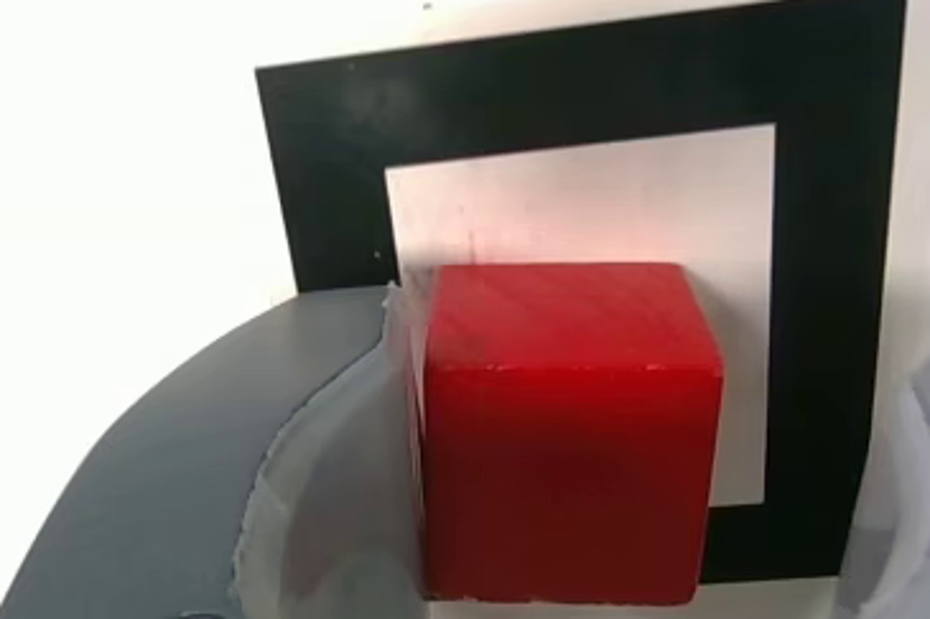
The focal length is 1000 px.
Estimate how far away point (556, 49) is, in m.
0.152
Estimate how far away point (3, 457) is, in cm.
19.4
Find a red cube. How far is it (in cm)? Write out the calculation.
Pixel: (574, 375)
Edge pixels: (424, 433), (714, 433)
Size in the image = 714 - 424 = 290 px
Real size: about 3.8 cm
Distance = focal length * real size / size in the image = 1000 * 3.8 / 290 = 13.1 cm
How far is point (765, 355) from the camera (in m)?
0.171
